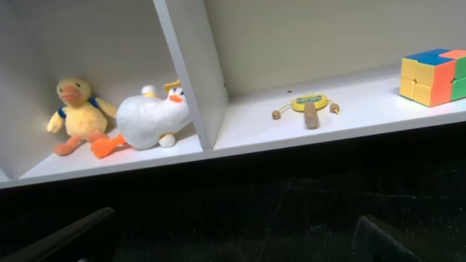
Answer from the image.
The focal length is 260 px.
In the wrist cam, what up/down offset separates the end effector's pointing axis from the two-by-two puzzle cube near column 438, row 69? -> 8 mm up in the wrist view.
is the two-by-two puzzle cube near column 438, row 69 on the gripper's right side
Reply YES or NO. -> YES
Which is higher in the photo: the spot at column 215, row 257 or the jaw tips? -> In the photo, the jaw tips appear higher than the spot at column 215, row 257.
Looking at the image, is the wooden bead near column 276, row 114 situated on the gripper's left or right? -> It's right for the wooden bead near column 276, row 114.
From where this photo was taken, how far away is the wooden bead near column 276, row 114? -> Approximately 359 mm.
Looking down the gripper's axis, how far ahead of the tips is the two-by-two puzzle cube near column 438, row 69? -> 207 mm in the pointing direction.
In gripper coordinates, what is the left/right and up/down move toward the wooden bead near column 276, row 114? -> Move the gripper 46 mm right and 69 mm down.
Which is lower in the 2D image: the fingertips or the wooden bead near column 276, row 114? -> In the 2D image, the fingertips appear lower than the wooden bead near column 276, row 114.
